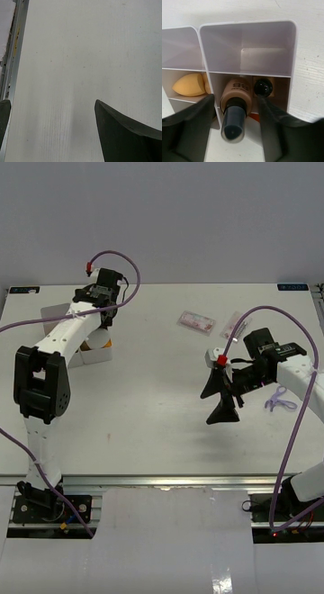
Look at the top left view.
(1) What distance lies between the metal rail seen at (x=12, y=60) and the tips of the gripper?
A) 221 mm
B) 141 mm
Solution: A
